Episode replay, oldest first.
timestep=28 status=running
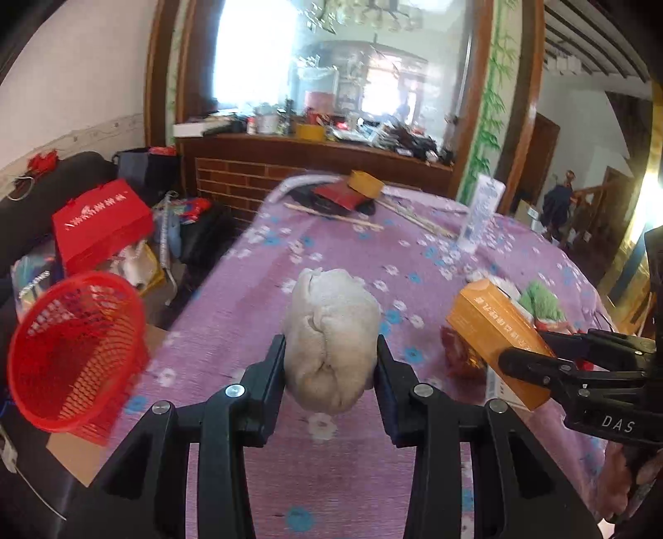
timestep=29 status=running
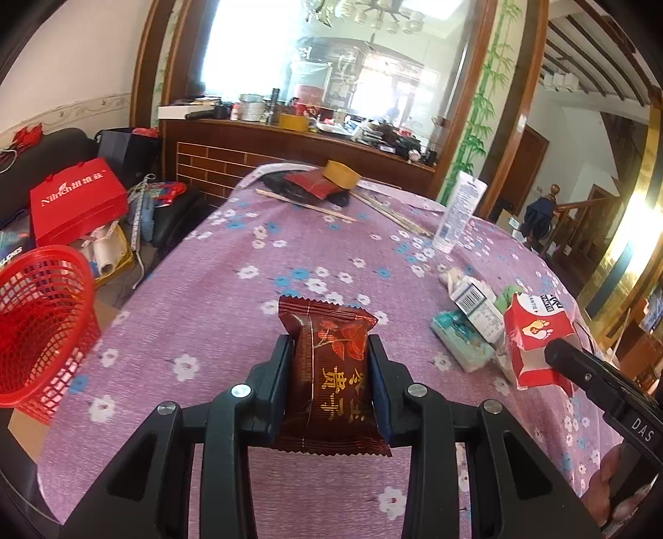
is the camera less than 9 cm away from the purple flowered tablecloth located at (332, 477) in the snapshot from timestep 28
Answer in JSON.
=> {"answer": false}
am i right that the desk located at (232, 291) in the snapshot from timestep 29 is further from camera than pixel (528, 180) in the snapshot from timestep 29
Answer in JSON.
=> {"answer": false}
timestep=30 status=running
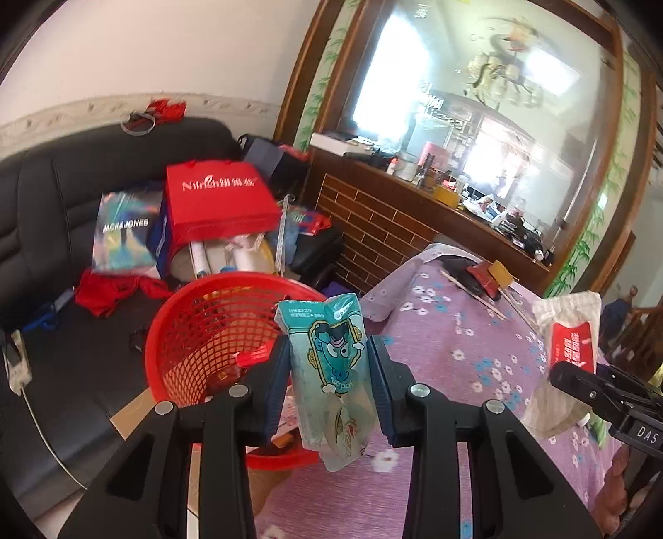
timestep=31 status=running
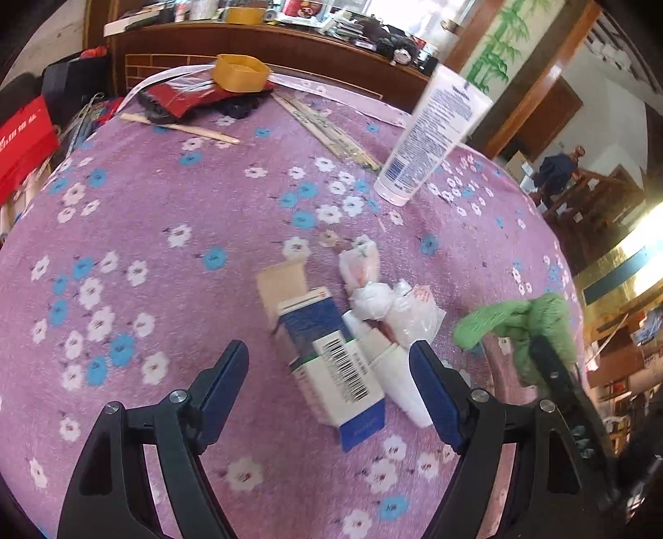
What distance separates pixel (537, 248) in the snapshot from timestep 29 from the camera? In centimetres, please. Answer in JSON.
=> {"answer_cm": 237.8}
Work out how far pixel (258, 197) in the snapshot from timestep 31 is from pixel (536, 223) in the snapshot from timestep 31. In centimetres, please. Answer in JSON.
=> {"answer_cm": 57.5}
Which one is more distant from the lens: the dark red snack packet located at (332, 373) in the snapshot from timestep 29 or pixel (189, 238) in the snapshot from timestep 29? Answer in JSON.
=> {"answer": "pixel (189, 238) in the snapshot from timestep 29"}
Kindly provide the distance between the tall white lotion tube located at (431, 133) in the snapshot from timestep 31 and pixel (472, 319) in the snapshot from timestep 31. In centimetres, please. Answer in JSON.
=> {"answer_cm": 17.2}
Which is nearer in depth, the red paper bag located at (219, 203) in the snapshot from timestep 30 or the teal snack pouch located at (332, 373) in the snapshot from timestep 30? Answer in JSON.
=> {"answer": "teal snack pouch"}
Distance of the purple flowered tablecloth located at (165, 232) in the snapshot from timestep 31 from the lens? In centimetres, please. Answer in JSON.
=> {"answer_cm": 17.2}
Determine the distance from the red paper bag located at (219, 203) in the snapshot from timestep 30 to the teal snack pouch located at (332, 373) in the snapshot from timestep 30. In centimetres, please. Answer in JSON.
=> {"answer_cm": 72.9}
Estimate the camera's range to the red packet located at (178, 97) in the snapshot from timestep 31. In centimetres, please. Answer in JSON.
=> {"answer_cm": 19.4}
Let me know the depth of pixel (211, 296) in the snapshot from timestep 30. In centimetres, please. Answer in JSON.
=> {"answer_cm": 25.3}
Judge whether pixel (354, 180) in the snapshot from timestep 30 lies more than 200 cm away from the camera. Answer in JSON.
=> {"answer": false}
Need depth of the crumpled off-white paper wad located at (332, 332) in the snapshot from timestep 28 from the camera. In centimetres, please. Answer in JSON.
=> {"answer_cm": 9.1}
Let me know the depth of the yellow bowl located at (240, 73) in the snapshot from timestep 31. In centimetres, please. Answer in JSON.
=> {"answer_cm": 21.6}
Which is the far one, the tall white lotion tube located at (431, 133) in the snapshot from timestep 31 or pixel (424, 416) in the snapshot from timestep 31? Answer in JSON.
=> {"answer": "tall white lotion tube located at (431, 133) in the snapshot from timestep 31"}
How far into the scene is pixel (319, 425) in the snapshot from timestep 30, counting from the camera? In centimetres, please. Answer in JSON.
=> {"answer_cm": 10.1}
